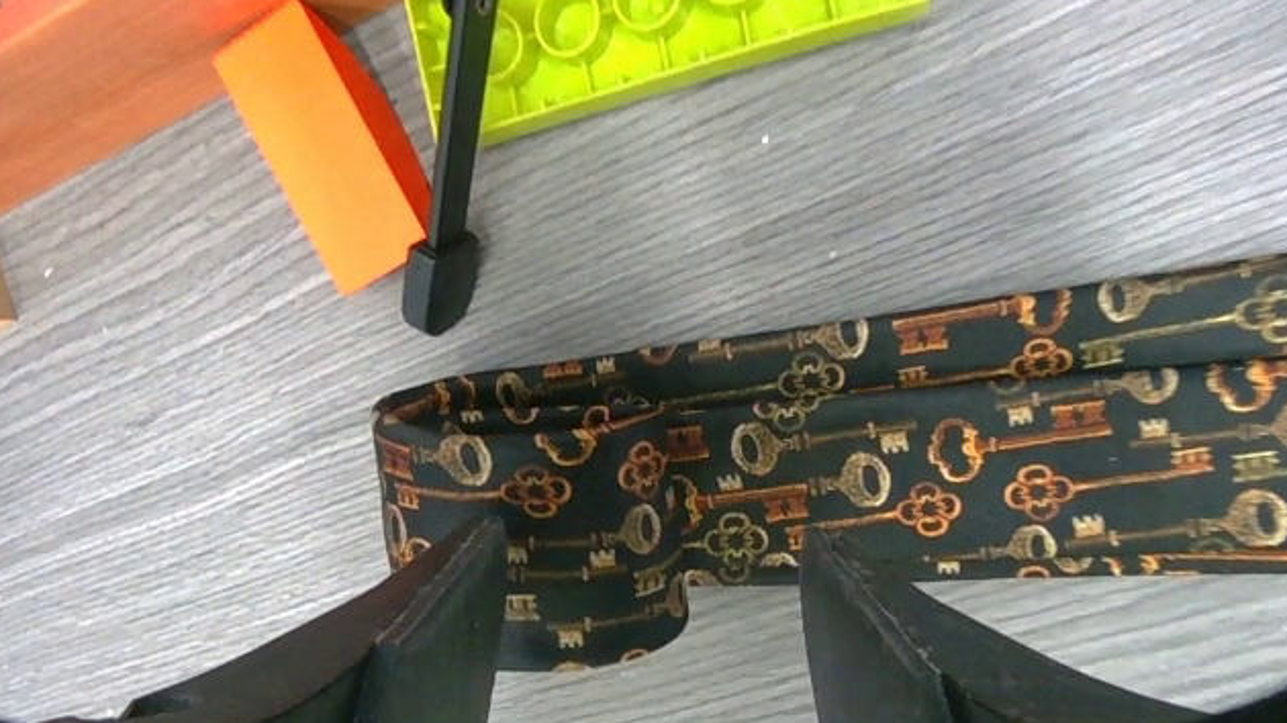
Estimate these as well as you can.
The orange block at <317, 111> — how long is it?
5.4 cm.
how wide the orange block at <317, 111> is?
2.8 cm.
